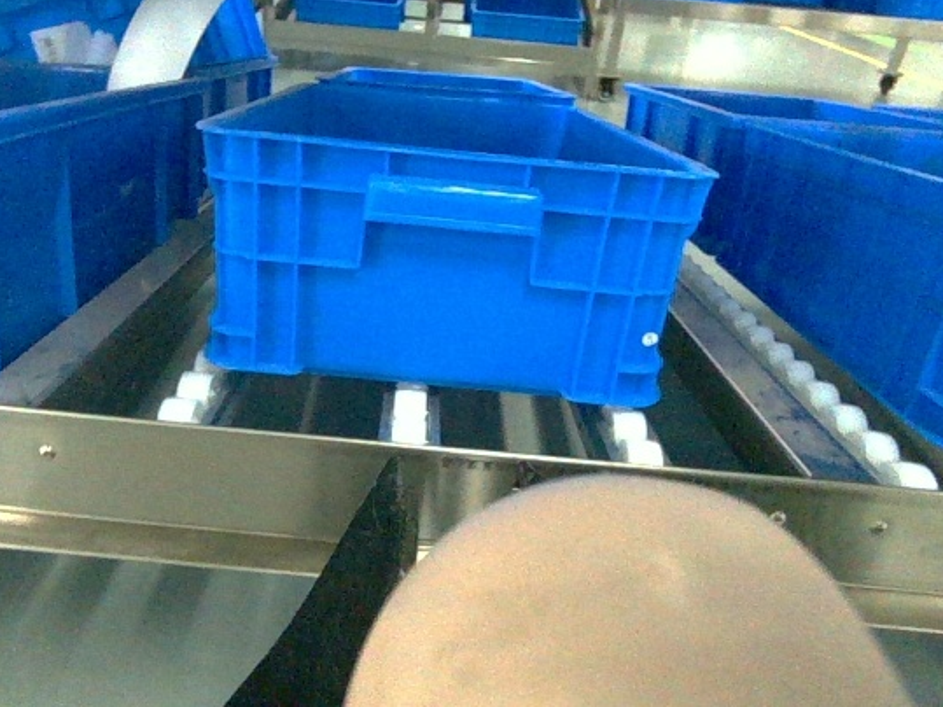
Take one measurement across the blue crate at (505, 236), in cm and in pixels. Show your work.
Physical size ≈ 29.1 cm
Edge pixels: (217, 210), (682, 253)
Size in pixels = sqrt((682 - 217)^2 + (253 - 210)^2) = 467 px
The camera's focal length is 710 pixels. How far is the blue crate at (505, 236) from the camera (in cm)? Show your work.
Distance = focal length * physical size / size in pixels = 710 * 29.1 / 467 = 44.2 cm
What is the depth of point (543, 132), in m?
0.809
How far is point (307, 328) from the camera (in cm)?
47.1
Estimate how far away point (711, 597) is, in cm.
7.1
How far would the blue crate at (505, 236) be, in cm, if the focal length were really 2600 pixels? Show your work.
Distance = focal length * physical size / size in pixels = 2600 * 29.1 / 467 = 162.0 cm
